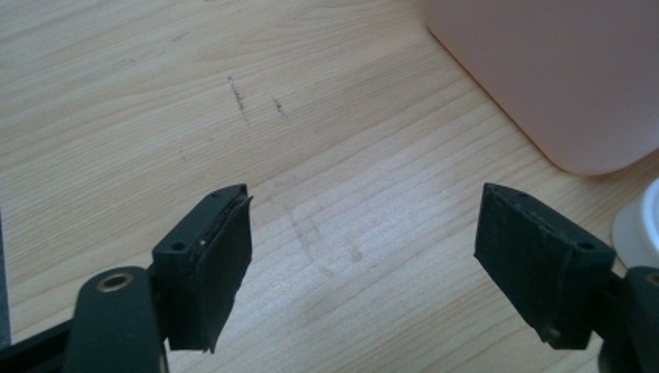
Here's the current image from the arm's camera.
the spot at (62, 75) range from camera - 0.233 m.
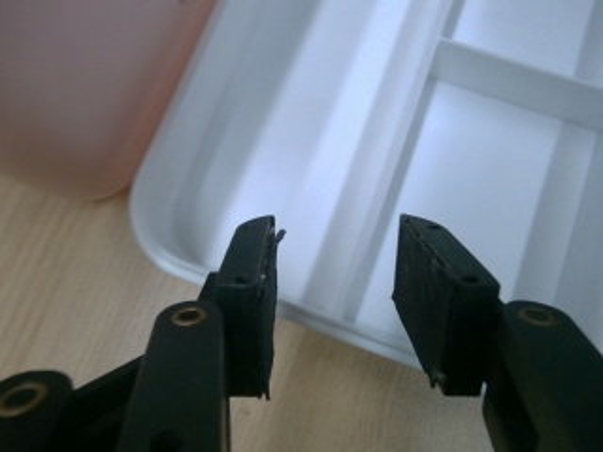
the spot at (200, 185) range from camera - 0.164 m.
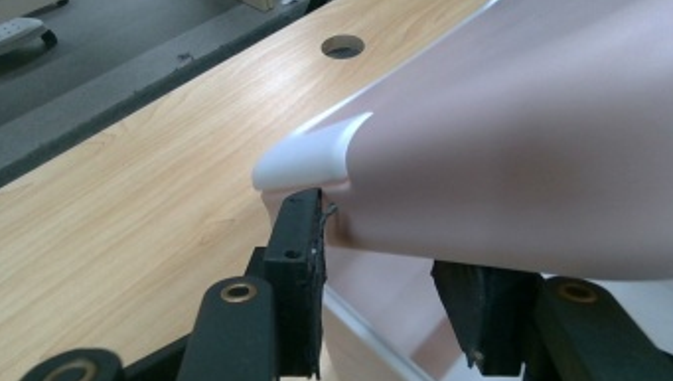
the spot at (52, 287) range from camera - 0.312 m.
